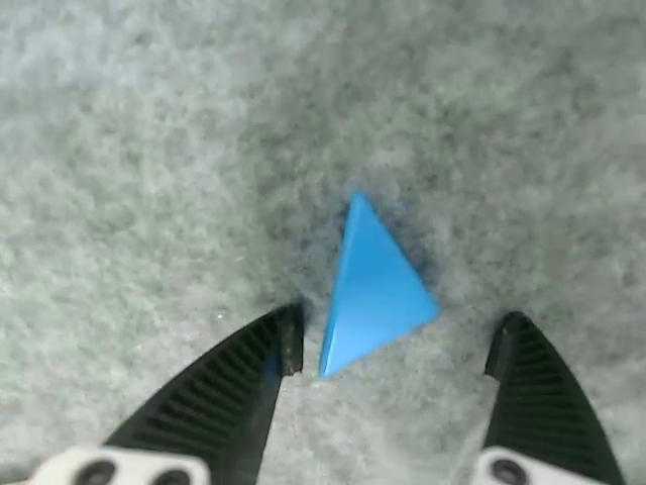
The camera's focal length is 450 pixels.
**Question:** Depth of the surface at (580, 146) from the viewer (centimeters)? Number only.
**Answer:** 9.8

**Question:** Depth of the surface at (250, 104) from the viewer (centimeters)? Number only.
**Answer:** 9.9

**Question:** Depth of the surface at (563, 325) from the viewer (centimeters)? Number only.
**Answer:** 11.5

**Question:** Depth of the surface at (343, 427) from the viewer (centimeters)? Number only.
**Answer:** 13.1

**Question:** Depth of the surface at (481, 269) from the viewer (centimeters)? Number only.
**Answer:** 11.0

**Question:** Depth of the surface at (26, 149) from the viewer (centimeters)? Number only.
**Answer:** 10.6

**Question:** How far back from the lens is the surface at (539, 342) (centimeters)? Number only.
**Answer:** 10.4

